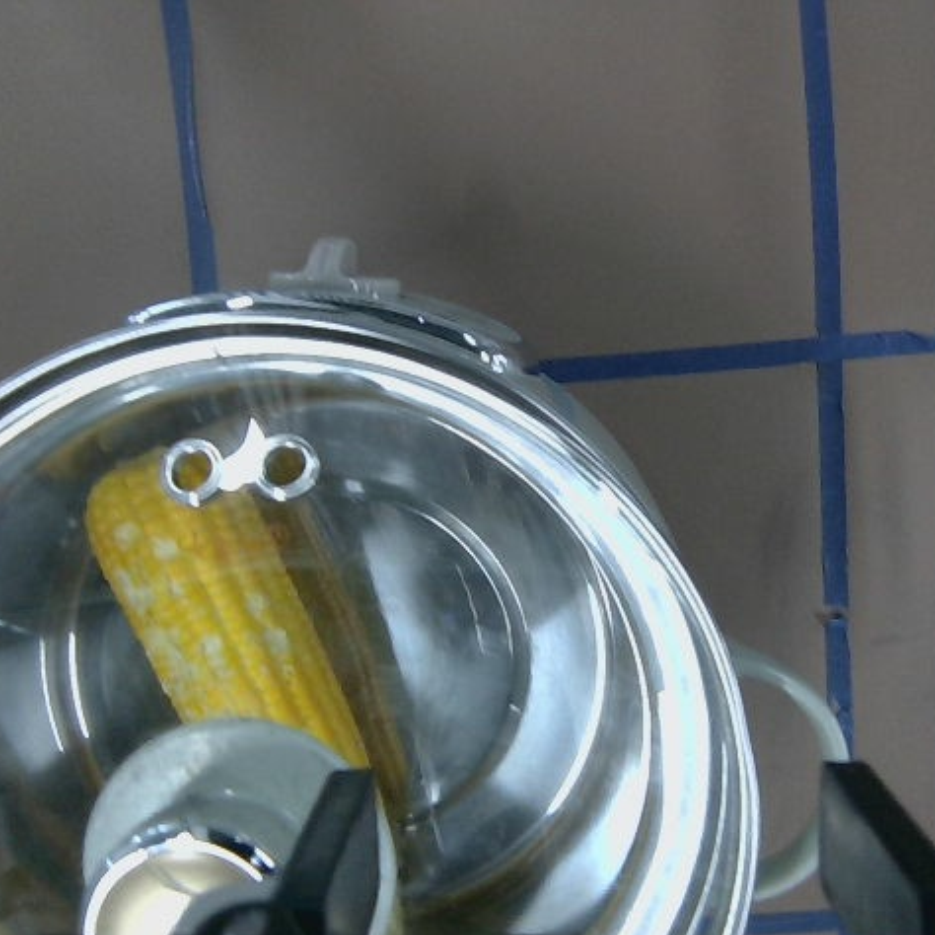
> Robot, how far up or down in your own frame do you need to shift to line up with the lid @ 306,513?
I'd say 2.6 cm up.
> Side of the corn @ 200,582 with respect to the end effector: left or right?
Left, no doubt.
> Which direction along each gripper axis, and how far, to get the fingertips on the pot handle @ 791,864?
That's 6.1 cm right, 6.2 cm down and 8.8 cm forward.
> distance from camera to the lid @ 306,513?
It's roughly 31.1 cm from the lens.
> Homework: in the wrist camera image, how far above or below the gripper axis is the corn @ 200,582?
1.2 cm up.
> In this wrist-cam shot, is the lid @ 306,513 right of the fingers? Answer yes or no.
No
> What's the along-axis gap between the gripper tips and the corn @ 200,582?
I'd say 11.3 cm.
